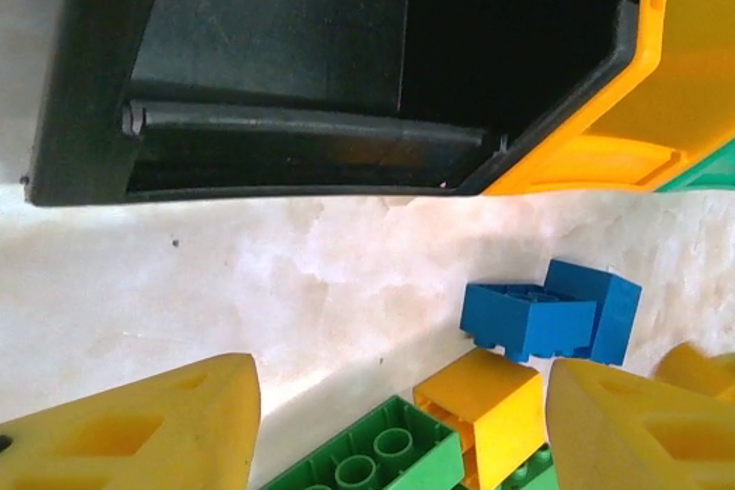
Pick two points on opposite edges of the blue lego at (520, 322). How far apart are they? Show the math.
Real span ≈ 5.6 cm
Edges: (461, 313), (592, 333)
Span in the image = √((592 - 461)² + (333 - 313)²) = 133 px
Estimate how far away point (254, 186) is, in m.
0.122
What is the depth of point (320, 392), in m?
0.182
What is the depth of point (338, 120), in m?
0.122
